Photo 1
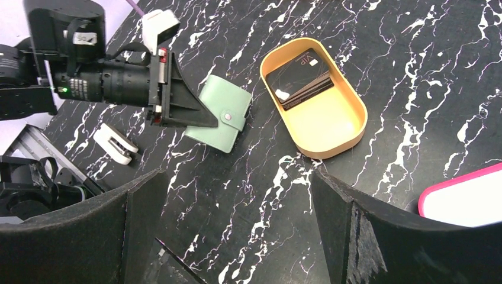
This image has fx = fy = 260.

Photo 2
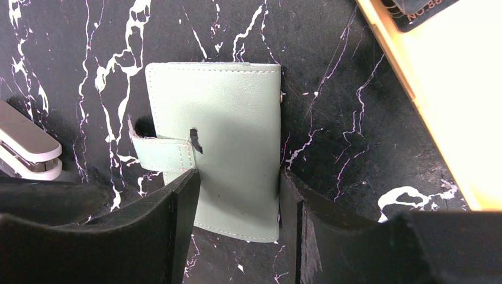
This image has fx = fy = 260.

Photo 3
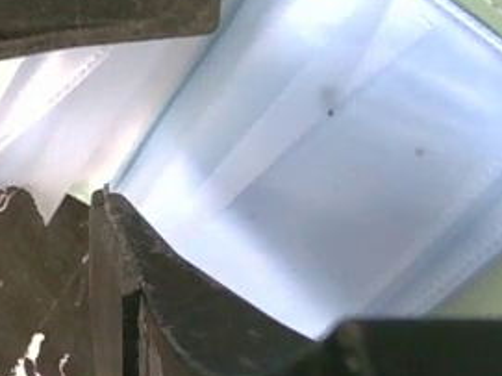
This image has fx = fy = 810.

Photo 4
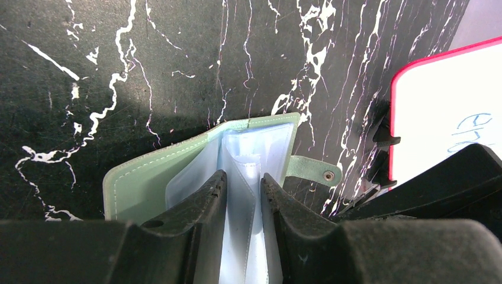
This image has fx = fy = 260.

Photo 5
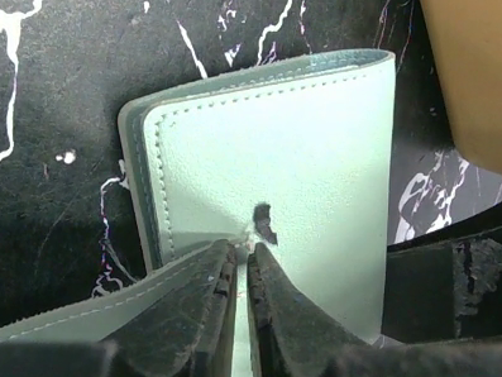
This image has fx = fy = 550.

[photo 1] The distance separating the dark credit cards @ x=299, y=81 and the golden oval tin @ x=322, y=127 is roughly 79 mm.
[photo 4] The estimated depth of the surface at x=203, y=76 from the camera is 135 mm.
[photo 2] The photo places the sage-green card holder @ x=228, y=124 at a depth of 134 mm.
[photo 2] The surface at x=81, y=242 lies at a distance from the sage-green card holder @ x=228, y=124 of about 95 mm.
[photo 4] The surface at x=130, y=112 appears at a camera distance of 115 mm.
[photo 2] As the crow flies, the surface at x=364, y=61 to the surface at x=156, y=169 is 130 mm.
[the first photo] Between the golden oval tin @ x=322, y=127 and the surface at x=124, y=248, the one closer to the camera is the surface at x=124, y=248.
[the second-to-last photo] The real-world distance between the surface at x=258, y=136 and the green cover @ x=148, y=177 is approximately 81 mm.
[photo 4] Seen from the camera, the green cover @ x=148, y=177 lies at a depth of 121 mm.
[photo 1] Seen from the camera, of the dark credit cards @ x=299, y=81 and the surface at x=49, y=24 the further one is the dark credit cards @ x=299, y=81.
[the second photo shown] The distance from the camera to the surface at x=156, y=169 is 160 mm.
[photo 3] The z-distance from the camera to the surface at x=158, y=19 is 141 mm.
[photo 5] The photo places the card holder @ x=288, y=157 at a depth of 146 mm.
